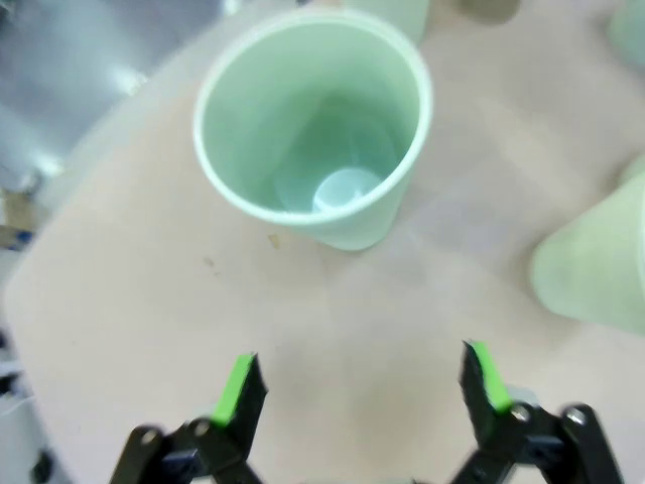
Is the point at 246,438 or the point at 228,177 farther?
the point at 228,177

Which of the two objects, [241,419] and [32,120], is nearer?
[241,419]

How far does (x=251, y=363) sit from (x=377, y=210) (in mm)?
75

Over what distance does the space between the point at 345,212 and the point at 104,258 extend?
30.6 cm

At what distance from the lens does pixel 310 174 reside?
0.850 ft

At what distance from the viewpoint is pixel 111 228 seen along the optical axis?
0.33 metres

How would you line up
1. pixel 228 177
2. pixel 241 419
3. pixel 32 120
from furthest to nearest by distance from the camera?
pixel 32 120, pixel 228 177, pixel 241 419

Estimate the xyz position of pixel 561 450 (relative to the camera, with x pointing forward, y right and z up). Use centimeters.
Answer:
(7.3, 6.4, -5.5)

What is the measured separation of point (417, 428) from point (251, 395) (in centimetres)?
18.9

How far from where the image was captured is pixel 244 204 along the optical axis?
12.3 cm

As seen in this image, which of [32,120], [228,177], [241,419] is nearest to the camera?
[241,419]

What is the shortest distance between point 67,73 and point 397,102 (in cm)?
245.4

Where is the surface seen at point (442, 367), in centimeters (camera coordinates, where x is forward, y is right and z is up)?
(25.6, 8.9, -8.9)

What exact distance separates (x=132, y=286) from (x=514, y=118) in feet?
1.23

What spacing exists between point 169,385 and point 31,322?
0.737 ft

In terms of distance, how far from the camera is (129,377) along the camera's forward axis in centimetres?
30.1

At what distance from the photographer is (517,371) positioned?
24.5cm

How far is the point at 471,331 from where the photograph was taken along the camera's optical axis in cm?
25.6

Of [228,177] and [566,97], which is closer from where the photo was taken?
[228,177]

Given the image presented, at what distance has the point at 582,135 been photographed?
0.26 m

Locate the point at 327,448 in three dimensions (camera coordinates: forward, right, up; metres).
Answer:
(0.263, 0.002, -0.159)

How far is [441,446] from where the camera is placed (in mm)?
248

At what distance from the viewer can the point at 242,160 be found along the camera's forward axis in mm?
163
